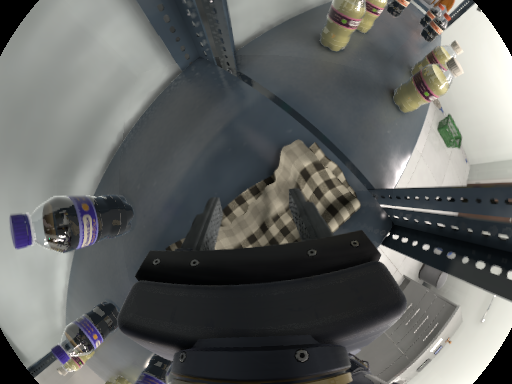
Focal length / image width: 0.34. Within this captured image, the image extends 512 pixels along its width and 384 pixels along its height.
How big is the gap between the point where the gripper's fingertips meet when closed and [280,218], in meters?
0.043

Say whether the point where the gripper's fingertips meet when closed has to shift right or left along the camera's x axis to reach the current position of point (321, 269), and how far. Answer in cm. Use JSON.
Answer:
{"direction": "right", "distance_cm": 2.6}

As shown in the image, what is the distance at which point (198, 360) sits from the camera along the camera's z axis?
0.027m

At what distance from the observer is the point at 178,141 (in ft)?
0.648

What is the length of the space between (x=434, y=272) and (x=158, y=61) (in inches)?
105.23

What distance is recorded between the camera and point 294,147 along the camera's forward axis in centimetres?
19.1

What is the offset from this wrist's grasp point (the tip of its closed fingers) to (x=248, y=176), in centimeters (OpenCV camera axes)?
(-0.7, -2.7, 3.2)

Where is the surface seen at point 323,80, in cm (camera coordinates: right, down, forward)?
(11.6, -19.2, 24.2)

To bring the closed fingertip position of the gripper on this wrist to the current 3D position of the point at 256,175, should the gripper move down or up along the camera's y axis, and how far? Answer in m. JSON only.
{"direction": "up", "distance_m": 0.028}

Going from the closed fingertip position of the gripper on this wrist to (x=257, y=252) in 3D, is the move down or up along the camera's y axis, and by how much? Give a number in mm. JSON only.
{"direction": "down", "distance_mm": 17}

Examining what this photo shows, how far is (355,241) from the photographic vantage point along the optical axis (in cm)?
6.8

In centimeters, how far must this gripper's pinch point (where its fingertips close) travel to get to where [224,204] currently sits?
4.8

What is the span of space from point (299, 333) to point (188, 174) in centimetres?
19.5

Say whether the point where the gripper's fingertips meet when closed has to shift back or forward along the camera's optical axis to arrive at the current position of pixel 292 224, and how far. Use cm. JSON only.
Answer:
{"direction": "forward", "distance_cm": 2.7}

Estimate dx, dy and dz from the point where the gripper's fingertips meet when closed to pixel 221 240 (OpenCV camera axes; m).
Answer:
(-0.038, 0.046, 0.029)

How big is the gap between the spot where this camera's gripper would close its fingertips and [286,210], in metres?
0.046

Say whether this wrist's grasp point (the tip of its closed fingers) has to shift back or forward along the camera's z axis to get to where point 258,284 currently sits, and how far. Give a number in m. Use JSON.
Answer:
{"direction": "back", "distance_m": 0.106}

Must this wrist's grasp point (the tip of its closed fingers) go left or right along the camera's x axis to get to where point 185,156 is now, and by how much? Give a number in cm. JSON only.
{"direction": "left", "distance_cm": 8.4}

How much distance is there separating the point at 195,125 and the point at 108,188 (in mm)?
169

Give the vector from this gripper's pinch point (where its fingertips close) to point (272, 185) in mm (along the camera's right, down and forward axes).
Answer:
(19, -16, 23)
